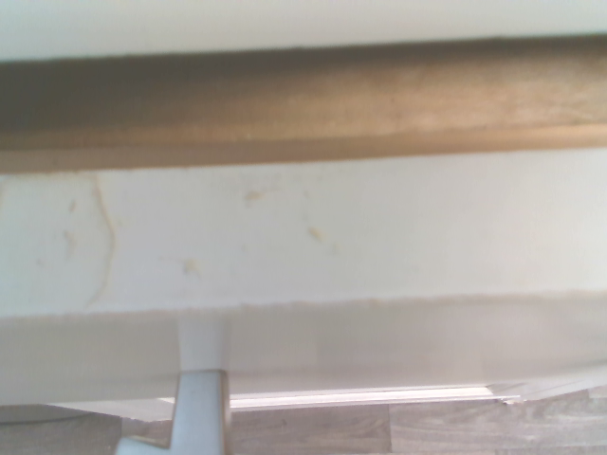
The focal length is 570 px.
Roughly how far is the surface at (557, 421) from the surface at (146, 430) in the actual scene? I need it in millimeters. 603 mm
Roughly how far is the surface at (489, 404) from the surface at (477, 420) in the actual scene? I need it in millimeters. 31 mm
Roughly how far is the surface at (402, 409) from the surface at (281, 434) in the actual scene? I need it in millimeters. 183 mm
What's the depth of the surface at (489, 404) in this frame? I need it in millimeters. 861 mm
Please tell me the depth of the surface at (146, 430) as seen from the camera. I need it in millimeters. 852 mm
